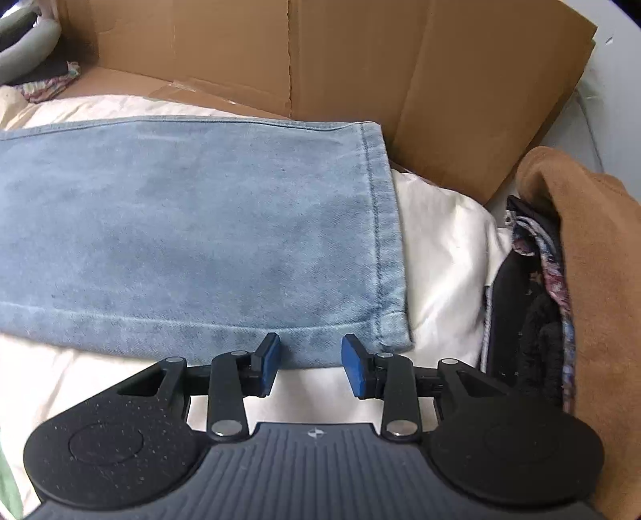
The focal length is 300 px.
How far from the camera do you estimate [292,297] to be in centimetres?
17.1

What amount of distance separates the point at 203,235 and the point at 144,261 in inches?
1.71

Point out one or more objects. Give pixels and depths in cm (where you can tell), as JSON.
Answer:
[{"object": "tan garment", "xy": [593, 256]}, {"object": "hemmed cuff", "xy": [385, 240], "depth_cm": 18.9}, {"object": "cardboard box", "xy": [361, 72], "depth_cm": 20.4}, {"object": "jeans", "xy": [192, 224], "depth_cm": 18.4}]

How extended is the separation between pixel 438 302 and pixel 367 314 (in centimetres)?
4.9

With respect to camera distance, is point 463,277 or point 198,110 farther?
point 198,110

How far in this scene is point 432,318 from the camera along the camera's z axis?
0.564 feet

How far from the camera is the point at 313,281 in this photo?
177 mm

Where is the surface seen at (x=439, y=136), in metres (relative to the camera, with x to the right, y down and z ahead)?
(0.099, -0.113, 0.214)

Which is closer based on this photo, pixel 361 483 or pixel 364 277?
pixel 361 483

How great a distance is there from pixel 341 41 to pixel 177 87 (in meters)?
0.249

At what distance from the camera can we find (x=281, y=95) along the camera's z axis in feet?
0.867

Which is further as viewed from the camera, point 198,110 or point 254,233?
point 198,110

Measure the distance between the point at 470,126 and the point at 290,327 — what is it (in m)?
0.199

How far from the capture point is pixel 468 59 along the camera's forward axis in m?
0.149

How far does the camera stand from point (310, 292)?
174 millimetres

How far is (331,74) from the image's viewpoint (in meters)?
0.218

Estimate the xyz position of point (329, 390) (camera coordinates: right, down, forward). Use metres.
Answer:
(0.006, 0.063, 0.151)

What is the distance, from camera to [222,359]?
0.298 ft
